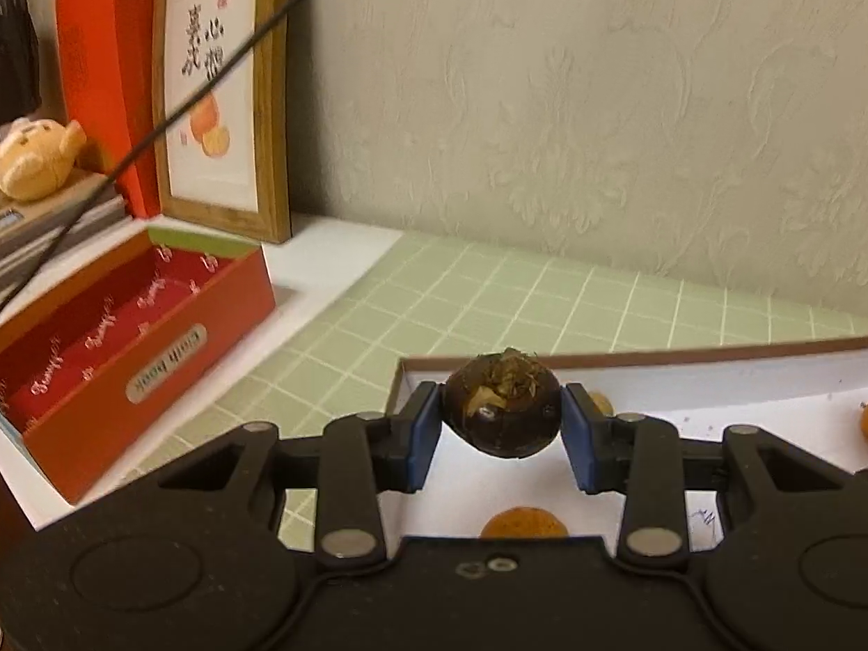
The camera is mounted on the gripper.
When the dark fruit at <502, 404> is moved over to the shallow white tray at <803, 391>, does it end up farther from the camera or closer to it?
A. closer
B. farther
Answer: B
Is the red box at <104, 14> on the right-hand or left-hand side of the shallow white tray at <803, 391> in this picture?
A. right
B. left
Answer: B
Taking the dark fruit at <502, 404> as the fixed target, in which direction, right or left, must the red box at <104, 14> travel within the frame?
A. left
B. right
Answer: B
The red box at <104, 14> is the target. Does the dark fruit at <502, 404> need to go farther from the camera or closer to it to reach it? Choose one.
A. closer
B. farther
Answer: B
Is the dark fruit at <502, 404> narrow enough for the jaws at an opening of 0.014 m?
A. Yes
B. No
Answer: B
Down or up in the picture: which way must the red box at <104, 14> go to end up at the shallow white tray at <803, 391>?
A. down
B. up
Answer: A
